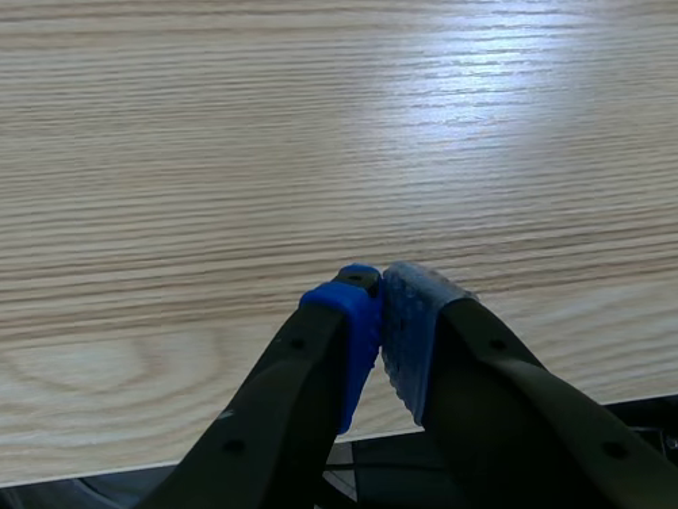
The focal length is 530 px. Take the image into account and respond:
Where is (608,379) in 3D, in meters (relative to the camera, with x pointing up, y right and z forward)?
(-0.037, 0.080, 0.157)

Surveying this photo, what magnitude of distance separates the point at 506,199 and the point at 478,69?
0.042 metres

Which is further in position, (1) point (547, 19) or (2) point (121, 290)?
(1) point (547, 19)

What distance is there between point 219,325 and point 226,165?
0.046 metres

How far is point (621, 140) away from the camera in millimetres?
170

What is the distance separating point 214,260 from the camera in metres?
0.149

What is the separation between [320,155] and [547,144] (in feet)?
0.235

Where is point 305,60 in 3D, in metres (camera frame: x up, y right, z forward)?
(0.059, -0.010, 0.162)

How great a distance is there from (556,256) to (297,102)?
0.299 ft

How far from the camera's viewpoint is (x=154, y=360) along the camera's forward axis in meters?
0.143

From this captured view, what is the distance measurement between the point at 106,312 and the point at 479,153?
0.118m

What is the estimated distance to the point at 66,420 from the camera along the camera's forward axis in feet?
0.454

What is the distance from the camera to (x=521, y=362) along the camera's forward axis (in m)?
0.085

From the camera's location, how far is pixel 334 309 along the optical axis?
105mm

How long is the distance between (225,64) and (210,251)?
2.22 inches

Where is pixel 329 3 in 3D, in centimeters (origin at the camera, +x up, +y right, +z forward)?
(7.8, -0.3, 16.6)

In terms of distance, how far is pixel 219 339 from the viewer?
146 millimetres

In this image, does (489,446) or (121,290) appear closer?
(489,446)

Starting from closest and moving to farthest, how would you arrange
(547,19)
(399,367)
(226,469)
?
1. (226,469)
2. (399,367)
3. (547,19)

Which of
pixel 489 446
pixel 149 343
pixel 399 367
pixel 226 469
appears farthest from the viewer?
pixel 149 343

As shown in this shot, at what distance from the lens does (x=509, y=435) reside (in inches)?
3.14

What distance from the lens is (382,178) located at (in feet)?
0.521

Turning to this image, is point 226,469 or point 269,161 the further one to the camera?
point 269,161
